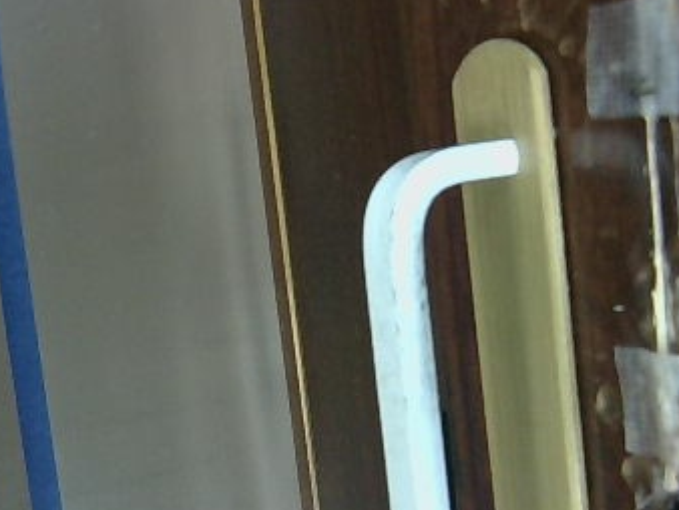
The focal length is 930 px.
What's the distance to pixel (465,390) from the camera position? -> Roughly 220 millimeters from the viewpoint.
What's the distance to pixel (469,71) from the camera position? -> Roughly 205 millimeters from the viewpoint.
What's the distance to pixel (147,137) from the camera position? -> Roughly 321 millimeters from the viewpoint.
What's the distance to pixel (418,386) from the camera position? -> Roughly 186 millimeters from the viewpoint.
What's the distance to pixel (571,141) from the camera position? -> Roughly 184 millimeters from the viewpoint.
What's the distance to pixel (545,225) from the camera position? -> Roughly 189 millimeters from the viewpoint.
